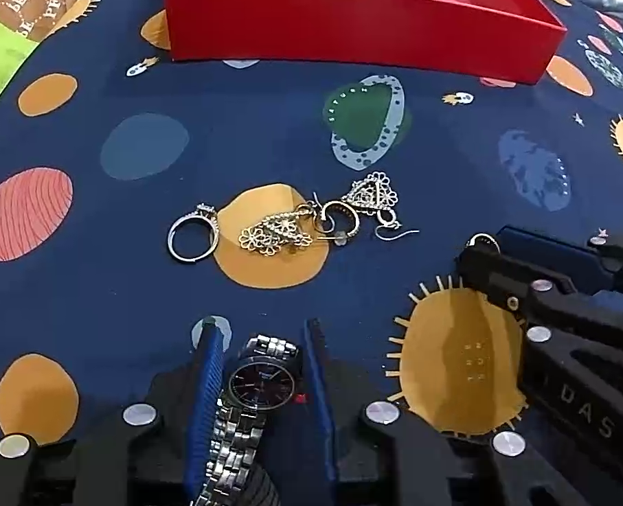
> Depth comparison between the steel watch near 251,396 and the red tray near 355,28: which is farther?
red tray
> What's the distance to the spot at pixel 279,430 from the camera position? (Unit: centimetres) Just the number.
13
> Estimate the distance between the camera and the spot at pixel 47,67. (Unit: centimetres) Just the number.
19
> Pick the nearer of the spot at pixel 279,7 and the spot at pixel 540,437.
spot at pixel 540,437
